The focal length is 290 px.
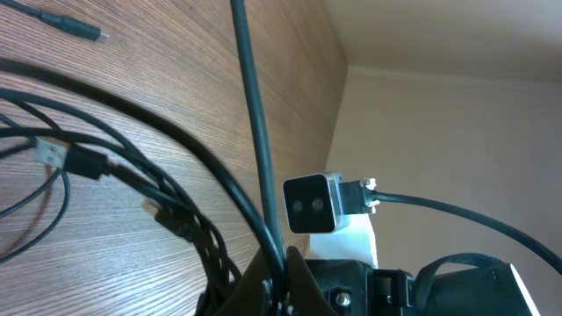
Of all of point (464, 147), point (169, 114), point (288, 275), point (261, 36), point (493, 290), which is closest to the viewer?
point (288, 275)

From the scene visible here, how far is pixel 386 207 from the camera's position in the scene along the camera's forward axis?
86.9cm

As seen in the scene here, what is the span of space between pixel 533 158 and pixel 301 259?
948 mm

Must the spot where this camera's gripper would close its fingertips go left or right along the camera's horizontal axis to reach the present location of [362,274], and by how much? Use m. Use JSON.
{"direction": "right", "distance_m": 0.046}

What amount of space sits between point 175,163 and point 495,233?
84.6 cm

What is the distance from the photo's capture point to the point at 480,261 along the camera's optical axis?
20.0 centimetres

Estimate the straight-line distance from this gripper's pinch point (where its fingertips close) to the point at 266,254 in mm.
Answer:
18

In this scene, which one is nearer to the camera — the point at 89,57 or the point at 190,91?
the point at 89,57

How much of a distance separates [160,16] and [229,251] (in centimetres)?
36.3

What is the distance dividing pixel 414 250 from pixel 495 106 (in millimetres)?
469

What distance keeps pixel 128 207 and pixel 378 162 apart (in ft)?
2.49

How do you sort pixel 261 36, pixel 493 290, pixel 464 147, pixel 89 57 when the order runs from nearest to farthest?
1. pixel 493 290
2. pixel 89 57
3. pixel 261 36
4. pixel 464 147

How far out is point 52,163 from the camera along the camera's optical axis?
8.35 inches

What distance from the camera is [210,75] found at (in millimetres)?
351

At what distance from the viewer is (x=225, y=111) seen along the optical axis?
39.2 cm

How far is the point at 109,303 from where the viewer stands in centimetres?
28.5

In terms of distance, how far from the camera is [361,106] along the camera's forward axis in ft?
3.04

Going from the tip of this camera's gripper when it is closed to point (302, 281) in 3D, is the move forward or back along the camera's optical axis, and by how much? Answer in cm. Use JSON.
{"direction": "back", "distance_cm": 2.7}

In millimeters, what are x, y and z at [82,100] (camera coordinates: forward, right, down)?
(223, -157, -46)

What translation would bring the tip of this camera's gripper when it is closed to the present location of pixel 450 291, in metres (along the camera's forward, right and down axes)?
(0.098, 0.116, 0.057)

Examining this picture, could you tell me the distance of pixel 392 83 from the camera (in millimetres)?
901

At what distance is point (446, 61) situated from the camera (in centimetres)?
77.6

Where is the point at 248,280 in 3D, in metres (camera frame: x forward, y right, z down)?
(0.068, -0.008, 0.029)

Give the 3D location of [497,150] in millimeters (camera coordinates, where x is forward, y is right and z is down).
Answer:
(783, 600, -23)

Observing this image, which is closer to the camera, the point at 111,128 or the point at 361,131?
the point at 111,128

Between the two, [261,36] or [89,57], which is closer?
[89,57]

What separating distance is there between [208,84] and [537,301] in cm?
93.9
